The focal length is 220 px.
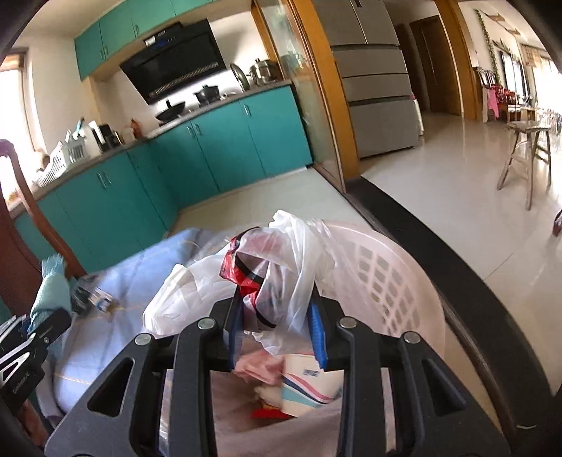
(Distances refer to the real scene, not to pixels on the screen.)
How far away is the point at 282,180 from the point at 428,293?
5.540ft

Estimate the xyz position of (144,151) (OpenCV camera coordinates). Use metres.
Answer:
(-1.060, -0.603, 1.392)

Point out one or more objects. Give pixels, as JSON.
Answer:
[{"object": "pale pink perforated basket", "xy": [393, 281]}, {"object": "paper cup", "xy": [309, 387]}]

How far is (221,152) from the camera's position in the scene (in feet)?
5.383

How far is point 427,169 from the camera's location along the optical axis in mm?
1269

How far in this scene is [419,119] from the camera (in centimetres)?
172.1

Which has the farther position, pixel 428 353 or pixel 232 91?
pixel 232 91

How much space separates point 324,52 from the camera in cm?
91.1

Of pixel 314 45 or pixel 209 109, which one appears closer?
pixel 314 45

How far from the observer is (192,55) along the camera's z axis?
4.534ft

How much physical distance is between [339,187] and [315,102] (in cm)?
56.3

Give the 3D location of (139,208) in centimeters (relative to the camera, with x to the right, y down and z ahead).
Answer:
(-92.6, -12.9, 122.4)

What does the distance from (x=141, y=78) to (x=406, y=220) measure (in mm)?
2401

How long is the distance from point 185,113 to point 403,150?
78.28 inches

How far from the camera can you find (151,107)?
172.2 cm

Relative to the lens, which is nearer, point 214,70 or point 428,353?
point 428,353

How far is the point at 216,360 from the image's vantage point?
64 millimetres

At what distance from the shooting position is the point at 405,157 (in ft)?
5.012
